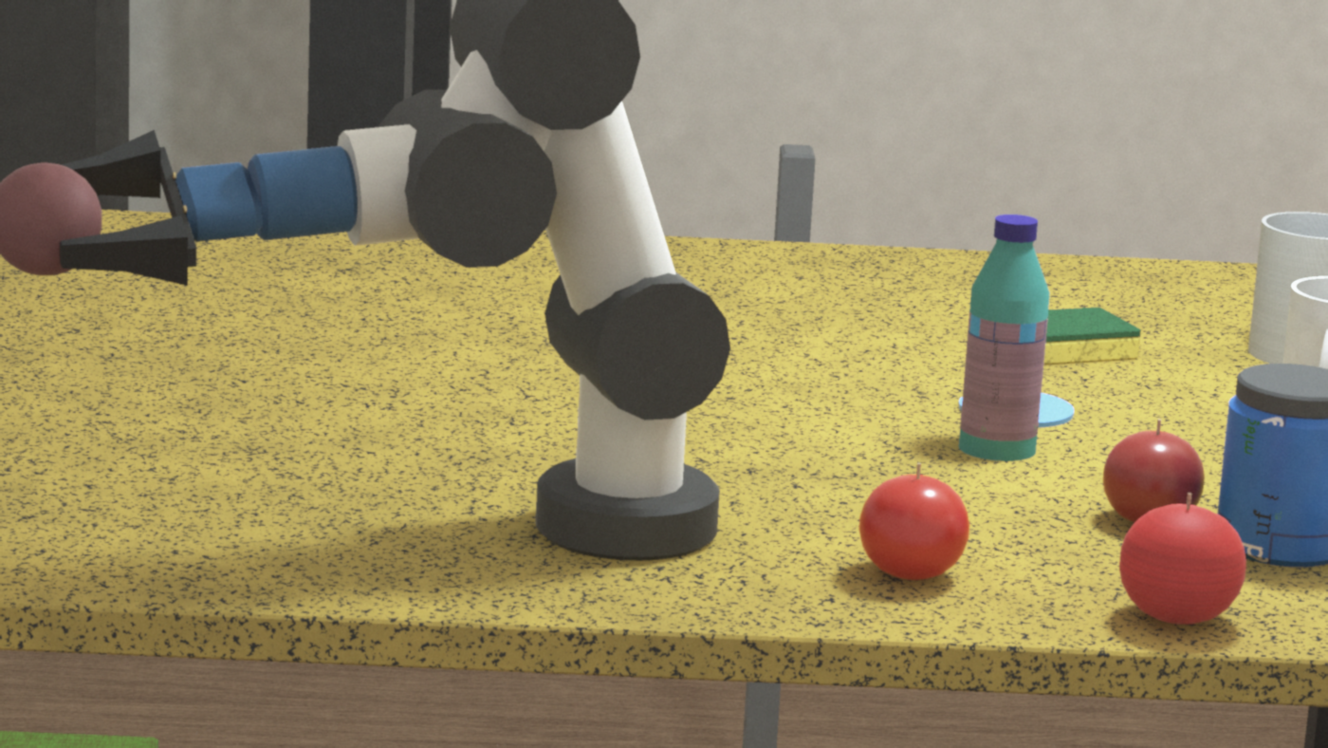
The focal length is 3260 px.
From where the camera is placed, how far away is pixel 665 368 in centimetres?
204.4

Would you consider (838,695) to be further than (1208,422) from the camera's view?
Yes

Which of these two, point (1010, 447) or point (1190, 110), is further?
point (1190, 110)

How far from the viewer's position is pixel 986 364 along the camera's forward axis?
2294 mm

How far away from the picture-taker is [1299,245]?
2.555m

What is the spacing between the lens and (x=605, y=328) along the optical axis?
6.632ft

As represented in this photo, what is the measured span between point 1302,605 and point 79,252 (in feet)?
2.593

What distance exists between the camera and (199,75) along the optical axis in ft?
16.443

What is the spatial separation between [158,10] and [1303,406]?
3166 mm

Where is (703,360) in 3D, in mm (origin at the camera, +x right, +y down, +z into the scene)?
(25, -9, 2052)

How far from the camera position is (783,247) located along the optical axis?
9.429ft

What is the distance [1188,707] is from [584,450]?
234.8 cm

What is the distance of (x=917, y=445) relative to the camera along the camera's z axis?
91.91 inches

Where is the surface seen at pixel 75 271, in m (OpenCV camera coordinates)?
(-0.483, -0.084, 2.672)

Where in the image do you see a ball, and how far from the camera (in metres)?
[45,215], 1.891 metres

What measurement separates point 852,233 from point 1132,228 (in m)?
0.479

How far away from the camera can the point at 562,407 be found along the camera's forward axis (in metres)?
2.379
